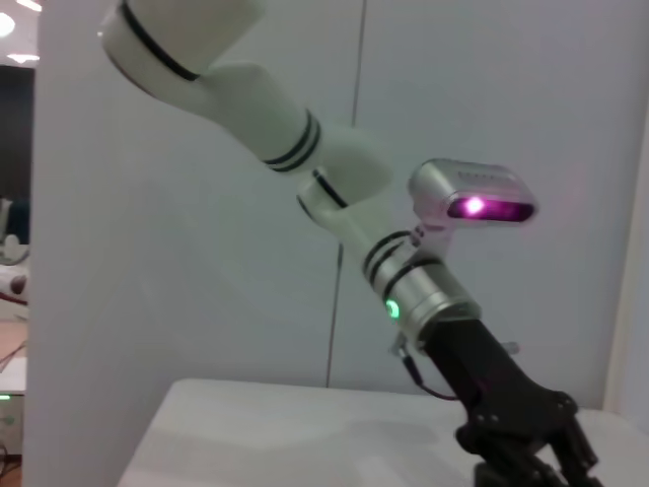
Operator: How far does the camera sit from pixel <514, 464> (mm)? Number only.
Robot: 395
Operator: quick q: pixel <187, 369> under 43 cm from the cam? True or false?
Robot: false
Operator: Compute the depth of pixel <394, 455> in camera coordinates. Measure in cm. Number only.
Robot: 61.4
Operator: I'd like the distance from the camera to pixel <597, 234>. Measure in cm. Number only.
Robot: 80.4
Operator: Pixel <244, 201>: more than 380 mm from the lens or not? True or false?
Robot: true
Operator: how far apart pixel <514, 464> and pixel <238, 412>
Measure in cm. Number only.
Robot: 36.0
